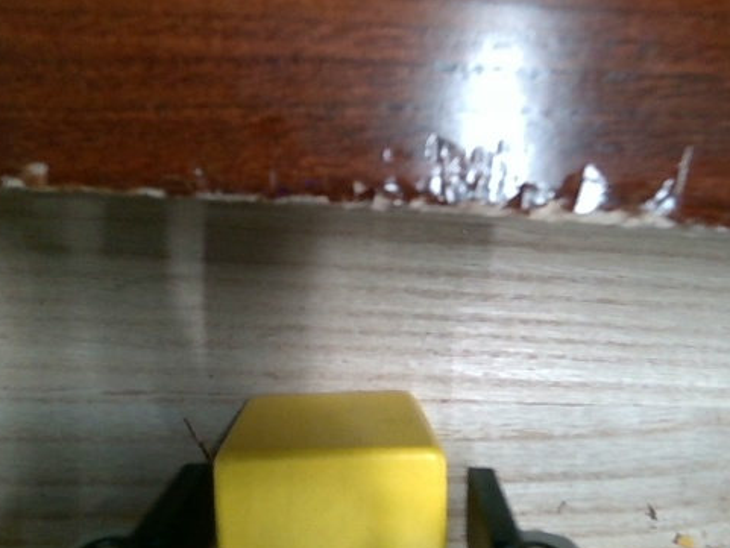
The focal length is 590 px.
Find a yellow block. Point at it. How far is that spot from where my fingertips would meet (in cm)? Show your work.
Where the fingertips would meet: pixel (342, 494), depth ≈ 16.4 cm
Yellow block: pixel (328, 478), depth ≈ 12.0 cm
Forward = object depth - fingertip depth = 12.0 - 16.4 = -4.4 cm
Right of the fingertips ≈ 0.0 cm
Down from the fingertips ≈ -1.9 cm
Distance = √(forward² + right² + down²) = √((-4.4)² + 0.0² + (-1.9)²) = 4.8 cm
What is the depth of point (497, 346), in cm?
17.4
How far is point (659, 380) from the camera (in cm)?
18.0
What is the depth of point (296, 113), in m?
0.08
